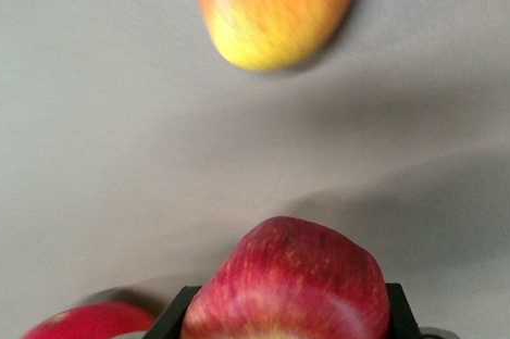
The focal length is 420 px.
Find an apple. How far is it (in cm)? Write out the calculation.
Pixel: (289, 321)
Endpoints: (187, 308), (388, 308)
Size in the image = 388 - 187 = 201 px
Physical size ≈ 6.3 cm
Distance = focal length × physical size / size in the image = 420 × 6.3 / 201 = 13.2 cm
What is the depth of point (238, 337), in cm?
12.3
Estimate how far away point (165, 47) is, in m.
0.181
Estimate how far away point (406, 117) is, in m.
0.180
